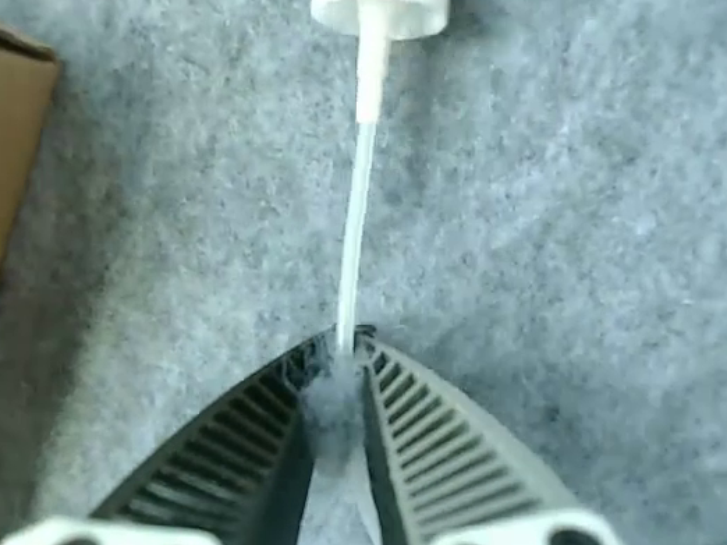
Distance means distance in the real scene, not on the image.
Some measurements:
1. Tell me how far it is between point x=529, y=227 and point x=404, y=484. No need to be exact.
About 2 inches.
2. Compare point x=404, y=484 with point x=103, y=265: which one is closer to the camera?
Point x=404, y=484.
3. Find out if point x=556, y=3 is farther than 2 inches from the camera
Yes.
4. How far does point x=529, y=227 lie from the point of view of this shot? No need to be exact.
About 5 inches.
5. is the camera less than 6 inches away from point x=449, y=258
Yes.
